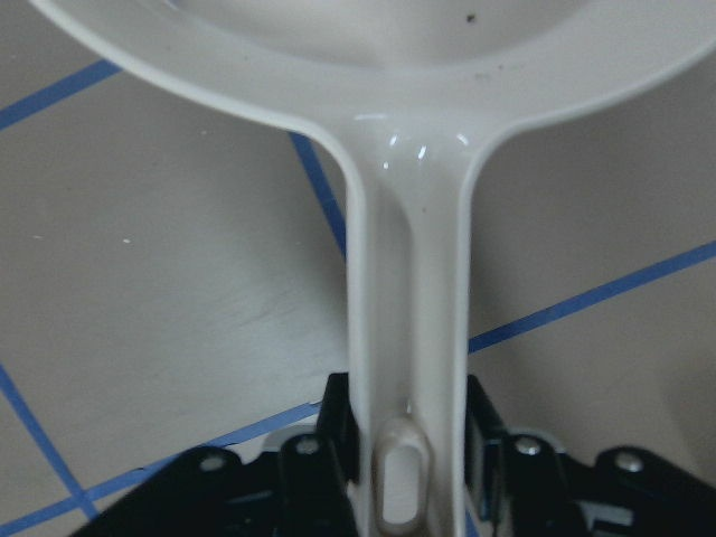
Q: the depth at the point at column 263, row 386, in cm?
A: Depth: 32.1 centimeters.
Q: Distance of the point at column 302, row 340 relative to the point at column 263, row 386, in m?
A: 0.039 meters or so.
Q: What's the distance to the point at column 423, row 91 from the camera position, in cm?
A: Approximately 15.7 centimeters.
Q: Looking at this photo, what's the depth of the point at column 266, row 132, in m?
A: Approximately 0.286 meters.
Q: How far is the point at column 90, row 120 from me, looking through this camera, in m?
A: Around 0.280 meters.
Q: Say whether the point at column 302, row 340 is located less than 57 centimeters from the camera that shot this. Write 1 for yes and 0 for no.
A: 1
